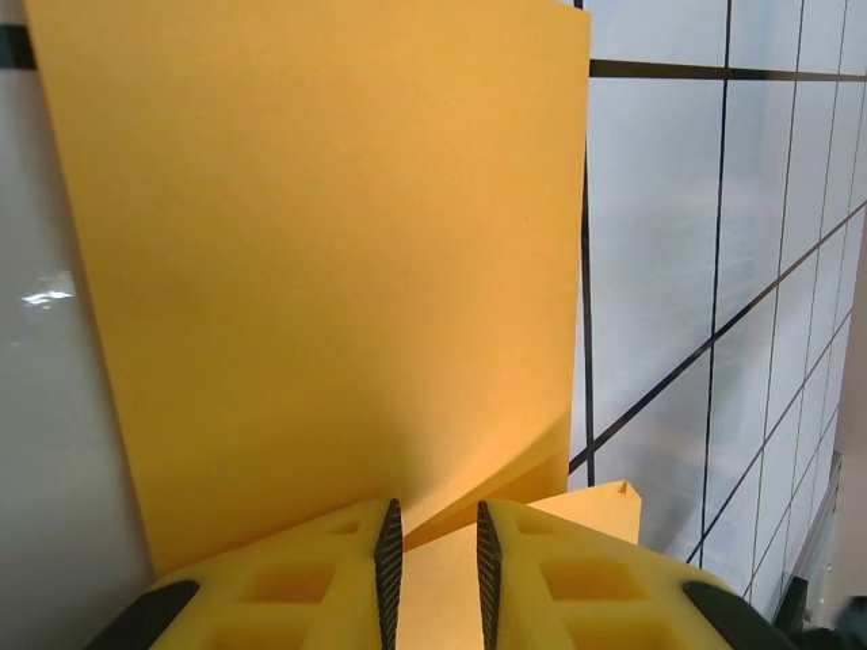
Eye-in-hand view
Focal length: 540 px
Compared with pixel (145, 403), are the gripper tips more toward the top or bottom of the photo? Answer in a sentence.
The gripper tips are closer to the bottom edge than pixel (145, 403).
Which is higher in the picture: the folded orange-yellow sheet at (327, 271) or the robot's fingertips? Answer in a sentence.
In the picture, the folded orange-yellow sheet at (327, 271) appears higher than the robot's fingertips.
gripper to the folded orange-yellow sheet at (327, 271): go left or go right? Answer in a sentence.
To grasp the folded orange-yellow sheet at (327, 271), the jaws have to slide left.
